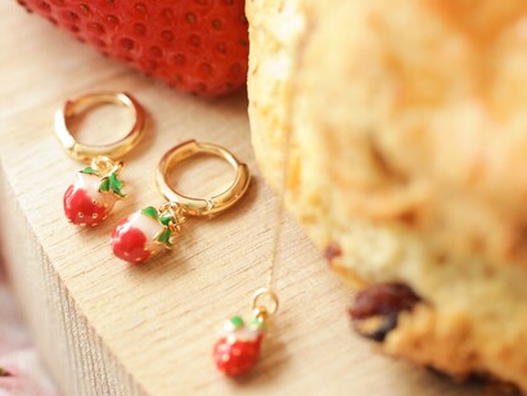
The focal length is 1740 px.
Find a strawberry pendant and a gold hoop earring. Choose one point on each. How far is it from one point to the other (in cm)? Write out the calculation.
Strawberry pendant: at (244, 336), depth ≈ 19.8 cm
Gold hoop earring: at (176, 205), depth ≈ 21.4 cm
Offset across the image ≈ 1.6 cm
Depth offset = 21.4 - 19.8 = 1.6 cm
Straight-line distance = √(offset across the image² + depth offset²) = √(1.6² + 1.6²) = 2.3 cm
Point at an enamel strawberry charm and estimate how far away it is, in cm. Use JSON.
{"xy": [94, 193], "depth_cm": 21.5}
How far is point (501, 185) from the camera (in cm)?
17.3
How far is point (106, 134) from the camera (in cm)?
22.7
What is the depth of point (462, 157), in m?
0.175
